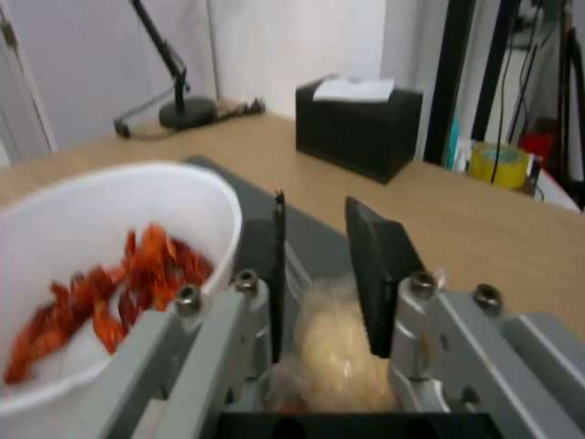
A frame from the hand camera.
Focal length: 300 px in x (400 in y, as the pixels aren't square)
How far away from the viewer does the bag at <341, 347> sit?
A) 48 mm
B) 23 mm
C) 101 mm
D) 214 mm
D)

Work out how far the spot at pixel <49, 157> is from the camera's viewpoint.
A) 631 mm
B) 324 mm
A)

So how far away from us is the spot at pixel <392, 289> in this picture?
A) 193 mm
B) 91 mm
B)

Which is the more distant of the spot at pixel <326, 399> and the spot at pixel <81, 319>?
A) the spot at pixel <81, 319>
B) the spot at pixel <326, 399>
A)

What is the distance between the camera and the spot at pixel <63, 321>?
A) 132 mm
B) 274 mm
B)

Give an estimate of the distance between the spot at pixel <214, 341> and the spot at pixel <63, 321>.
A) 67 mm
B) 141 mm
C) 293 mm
C)

